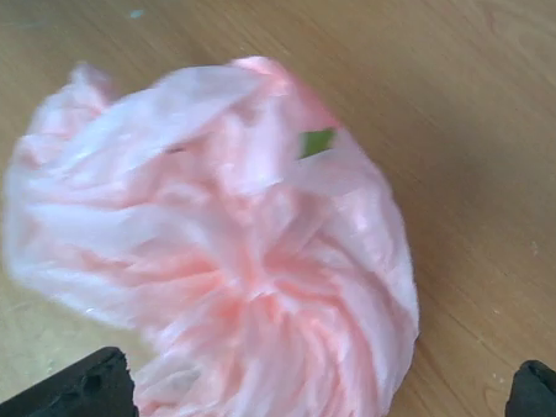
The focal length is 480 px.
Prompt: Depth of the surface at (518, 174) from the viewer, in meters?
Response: 0.294 m

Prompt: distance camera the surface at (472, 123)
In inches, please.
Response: 12.1 in

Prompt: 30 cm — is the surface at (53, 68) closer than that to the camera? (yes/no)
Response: no

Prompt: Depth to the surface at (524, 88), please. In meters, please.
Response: 0.308 m

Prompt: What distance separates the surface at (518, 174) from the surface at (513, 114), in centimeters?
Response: 4.2 cm

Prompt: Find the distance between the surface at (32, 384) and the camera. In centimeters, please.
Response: 31.5 cm

